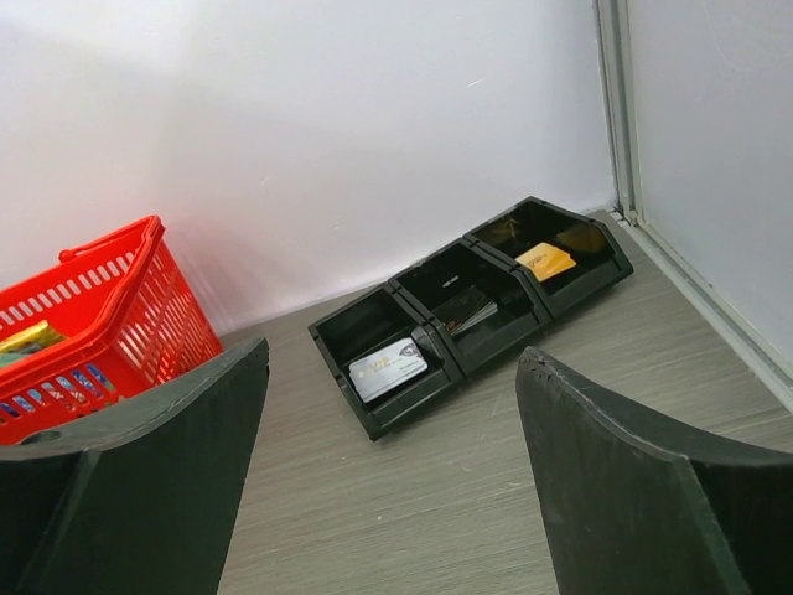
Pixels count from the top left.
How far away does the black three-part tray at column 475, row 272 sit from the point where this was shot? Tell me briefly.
Measured from the camera, the black three-part tray at column 475, row 272 is 64.4 cm away.

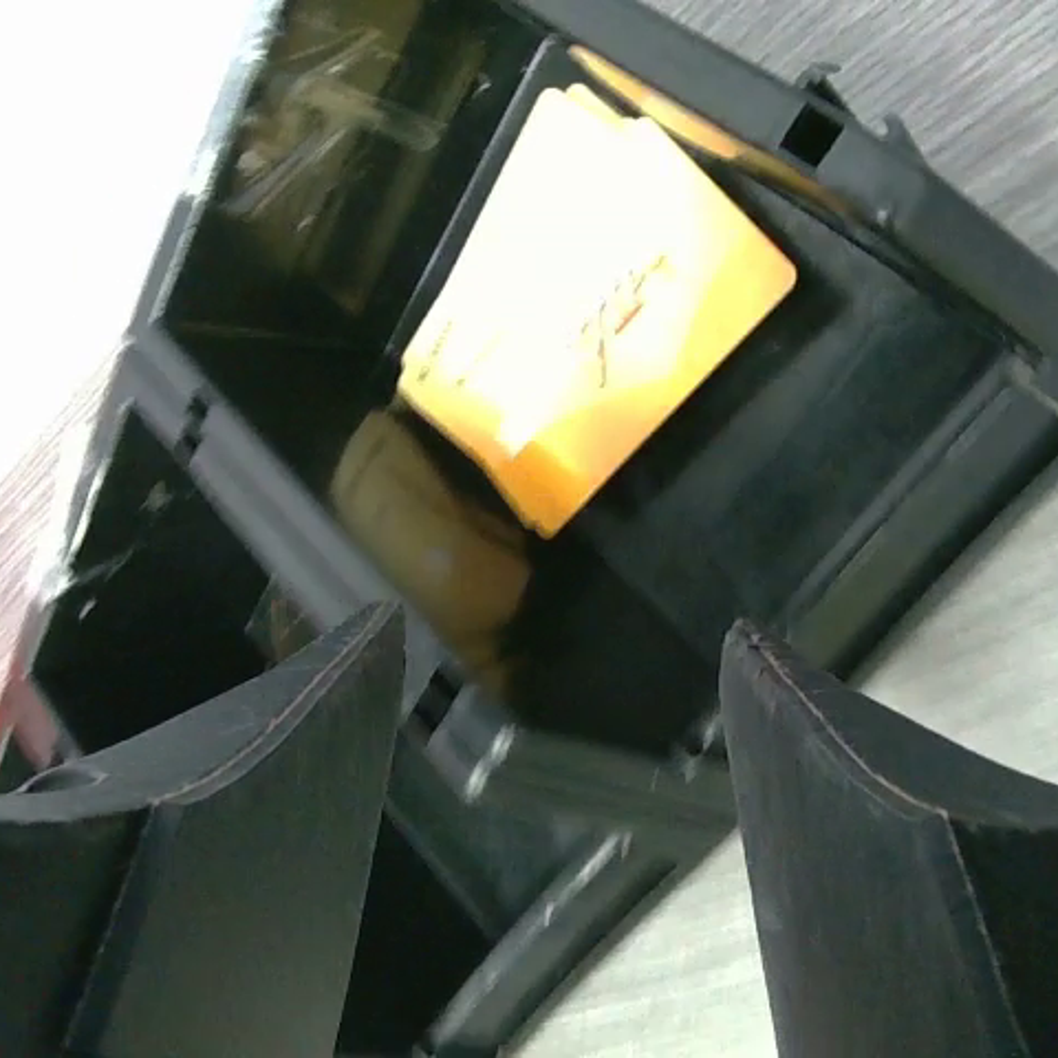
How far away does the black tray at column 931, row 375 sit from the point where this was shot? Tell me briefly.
Measured from the camera, the black tray at column 931, row 375 is 18.5 cm away.

